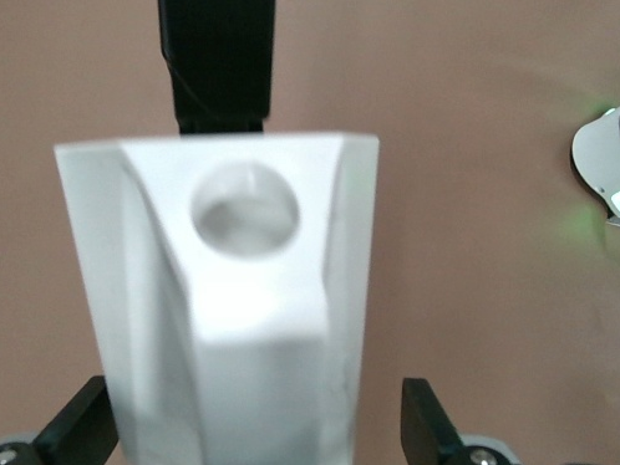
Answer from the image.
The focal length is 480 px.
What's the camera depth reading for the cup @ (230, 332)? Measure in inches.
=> 3.8 inches
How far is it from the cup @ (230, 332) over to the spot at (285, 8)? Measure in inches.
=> 29.3 inches
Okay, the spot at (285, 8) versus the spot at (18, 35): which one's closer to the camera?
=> the spot at (18, 35)
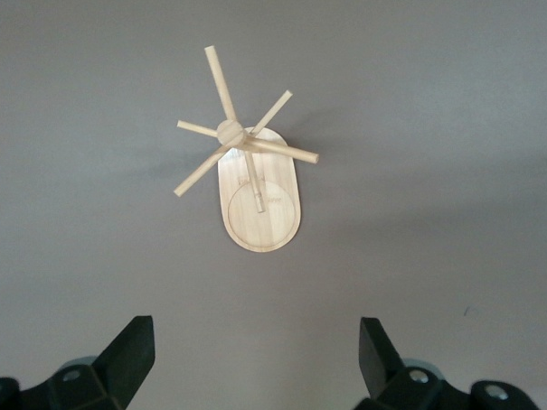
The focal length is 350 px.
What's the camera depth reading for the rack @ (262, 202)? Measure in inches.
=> 23.9 inches
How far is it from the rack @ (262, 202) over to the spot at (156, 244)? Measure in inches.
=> 8.2 inches
